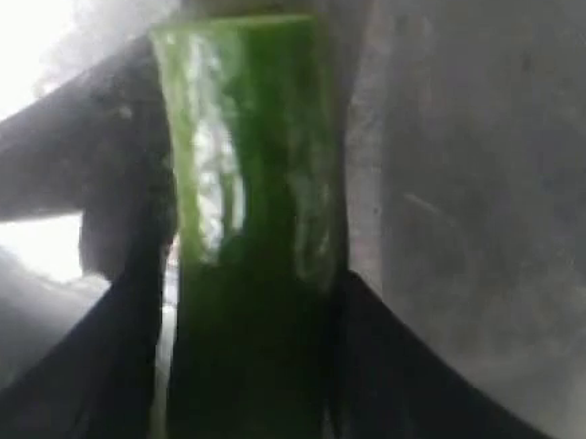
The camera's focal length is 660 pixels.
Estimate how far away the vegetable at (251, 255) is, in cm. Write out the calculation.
Physical span ≈ 2.4 cm
Edges: (179, 258), (337, 253)
Span in pixels = √((337 - 179)² + (258 - 253)²) = 158 px
Depth = focal length · physical span / span in pixels = 660 · 2.4 / 158 = 10.0 cm
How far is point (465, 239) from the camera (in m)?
0.120
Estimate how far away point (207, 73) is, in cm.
9.1
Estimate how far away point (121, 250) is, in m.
0.118
